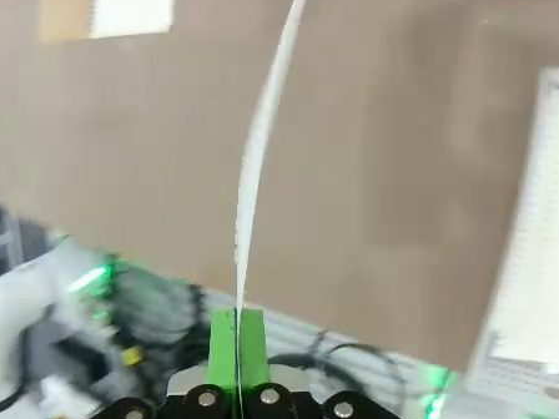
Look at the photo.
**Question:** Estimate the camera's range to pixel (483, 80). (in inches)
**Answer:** 14.2in

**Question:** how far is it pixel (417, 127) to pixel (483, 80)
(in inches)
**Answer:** 3.0in

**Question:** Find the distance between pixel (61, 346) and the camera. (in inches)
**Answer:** 39.1in

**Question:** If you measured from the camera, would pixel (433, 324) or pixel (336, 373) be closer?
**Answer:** Pixel (433, 324)

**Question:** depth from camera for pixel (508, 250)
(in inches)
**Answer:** 15.4in

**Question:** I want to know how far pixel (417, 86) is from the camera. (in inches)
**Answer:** 15.4in

